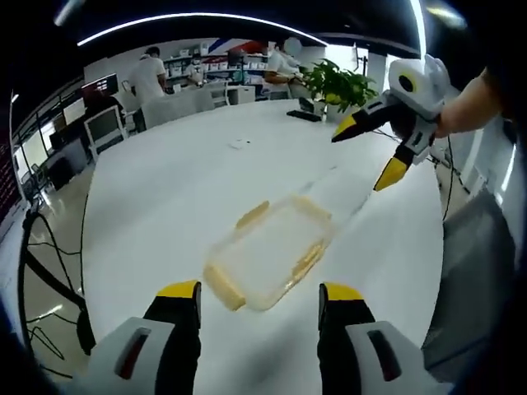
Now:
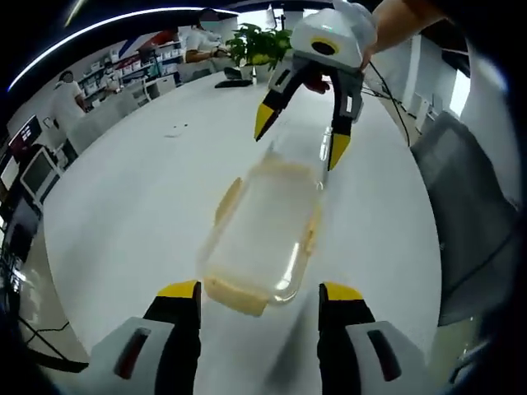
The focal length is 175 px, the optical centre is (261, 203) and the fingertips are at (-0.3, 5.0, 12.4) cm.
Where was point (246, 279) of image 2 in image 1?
[239, 278]
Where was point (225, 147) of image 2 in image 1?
[272, 173]
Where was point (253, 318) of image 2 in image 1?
[229, 310]
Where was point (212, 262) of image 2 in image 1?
[220, 256]
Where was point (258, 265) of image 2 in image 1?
[254, 272]
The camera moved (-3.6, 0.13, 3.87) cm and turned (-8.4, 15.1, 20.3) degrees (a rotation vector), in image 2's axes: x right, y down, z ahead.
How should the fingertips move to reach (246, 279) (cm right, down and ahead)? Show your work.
Match in image 1: (239, 278)
Lens distortion: small
Without the rotation = (239, 278) rotated by (8.4, -15.1, -20.3) degrees = (217, 263)
Shift in x = 217 − 246 = -29 px
Pixels from centre = 217 − 261 = -44 px
Depth = (focal length × move right − pixels from centre × move ahead) / shift = (175 × (-3.6) − (-44) × 3.87) / (-29) = (-630 − (-170.28)) / (-29) = -459.72 / (-29) = 15.9 cm
Right of the camera ≈ -1.5 cm
Down from the camera ≈ 7.4 cm
Offset = (right, down, depth) − fingertips = (-1.5, 7.4, 15.9) − (-0.3, 5.0, 12.4) = (-1.2, 2.4, 3.5) cm
Would closing now pinch that exact spot? no
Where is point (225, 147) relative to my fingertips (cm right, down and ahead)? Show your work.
Match in image 1: (272, 173)
Lens distortion: too large to triangulate
Depth by eye ≈ 31.1 cm
Right of the camera ≈ -6.8 cm
Down from the camera ≈ -10.5 cm
Offset = (right, down, depth) − fingertips = (-6.8, -10.5, 31.1) − (-0.3, 5.0, 12.4) = (-6.5, -15.5, 18.7) cm
Would closing now pinch that exact spot? no
